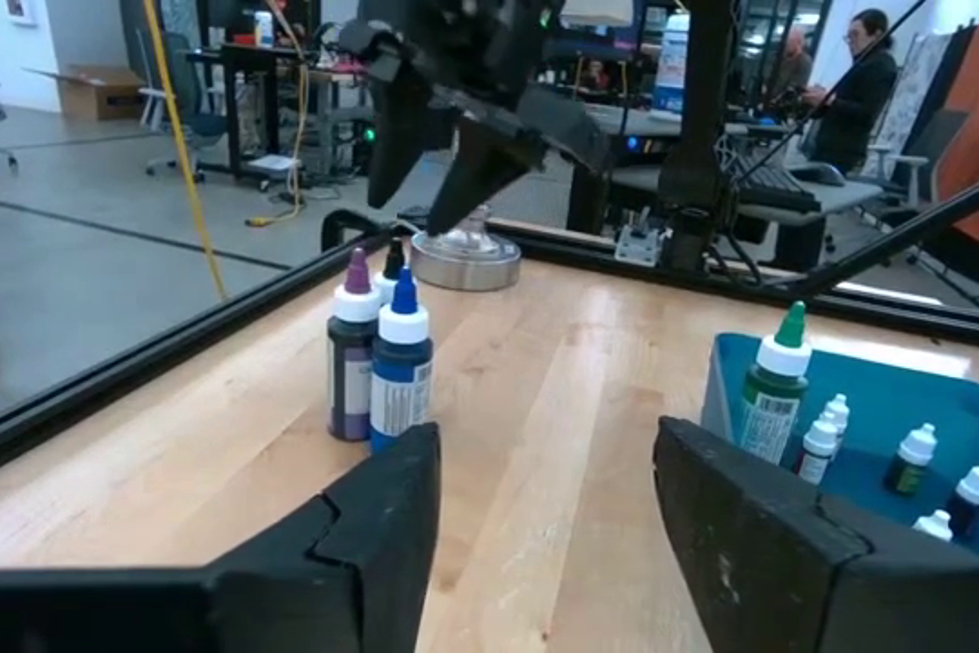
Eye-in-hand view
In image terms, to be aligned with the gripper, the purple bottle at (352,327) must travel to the right.
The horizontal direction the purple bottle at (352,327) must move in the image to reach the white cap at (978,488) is right.
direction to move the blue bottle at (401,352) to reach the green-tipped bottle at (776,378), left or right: right
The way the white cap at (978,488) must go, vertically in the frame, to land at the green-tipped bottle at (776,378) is up.
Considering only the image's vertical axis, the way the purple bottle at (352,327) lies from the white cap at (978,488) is up.
